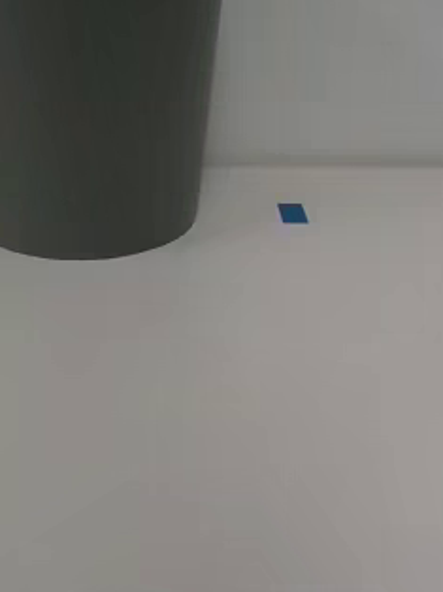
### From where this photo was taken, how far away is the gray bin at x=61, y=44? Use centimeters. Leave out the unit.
40.0

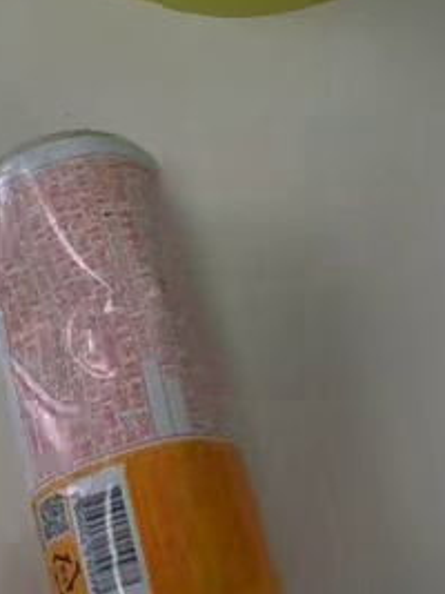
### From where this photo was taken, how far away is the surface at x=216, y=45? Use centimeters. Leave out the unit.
30.2

